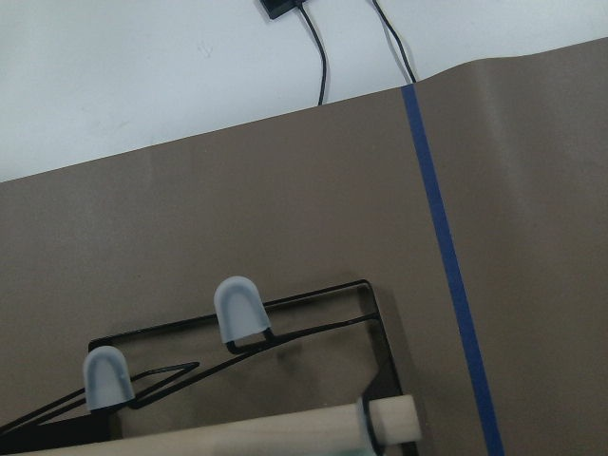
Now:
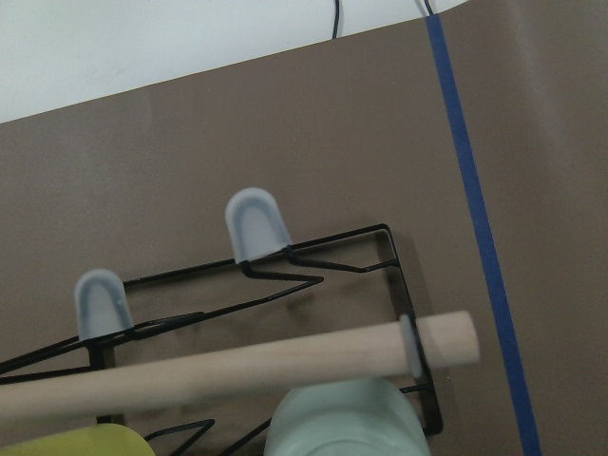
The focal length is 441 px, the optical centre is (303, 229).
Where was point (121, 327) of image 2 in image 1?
[123, 398]
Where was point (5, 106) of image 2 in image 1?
[14, 157]
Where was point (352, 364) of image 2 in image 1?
[317, 441]
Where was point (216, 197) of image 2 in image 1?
[211, 252]
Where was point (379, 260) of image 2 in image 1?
[361, 313]
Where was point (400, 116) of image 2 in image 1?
[379, 177]
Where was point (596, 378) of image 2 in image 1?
[562, 425]
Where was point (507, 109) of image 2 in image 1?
[477, 172]
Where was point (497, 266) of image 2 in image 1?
[469, 319]
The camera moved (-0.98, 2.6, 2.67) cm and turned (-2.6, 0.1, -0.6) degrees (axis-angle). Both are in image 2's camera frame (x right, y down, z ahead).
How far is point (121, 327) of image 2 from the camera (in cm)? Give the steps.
Match in image 1: (123, 398)
Lens distortion: small
Without the rotation = (123, 398) rotated by (2.6, -0.1, 0.6) degrees = (123, 374)
Shift in y = 374 − 327 = 47 px
Pixels from centre = 374 − 229 = 145 px
Depth = (focal length × move down − pixels from centre × move ahead) / shift = (441 × 2.6 − 145 × 2.67) / 47 = (1146.6 − 387.15) / 47 = 759.45 / 47 = 16.2 cm
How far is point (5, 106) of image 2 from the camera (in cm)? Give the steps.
Match in image 1: (14, 157)
Lens distortion: small
Without the rotation = (14, 157) rotated by (2.6, -0.1, 0.6) degrees = (11, 133)
Shift in y = 133 − 106 = 27 px
Pixels from centre = 133 − 229 = -96 px
Depth = (focal length × move down − pixels from centre × move ahead) / shift = (441 × 2.6 − (-96) × 2.67) / 27 = (1146.6 − (-256.32)) / 27 = 1402.92 / 27 = 52.0 cm
